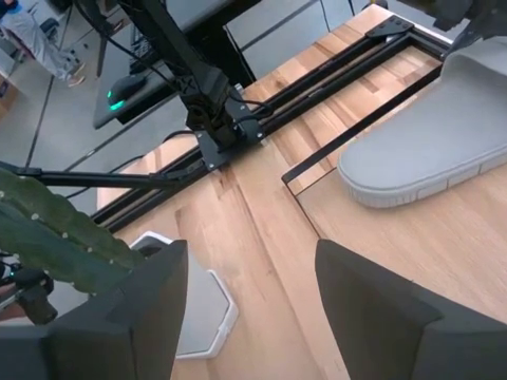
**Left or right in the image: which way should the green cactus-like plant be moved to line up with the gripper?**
Right

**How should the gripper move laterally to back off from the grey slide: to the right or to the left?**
Left

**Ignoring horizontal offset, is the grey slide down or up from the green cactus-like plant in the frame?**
Up

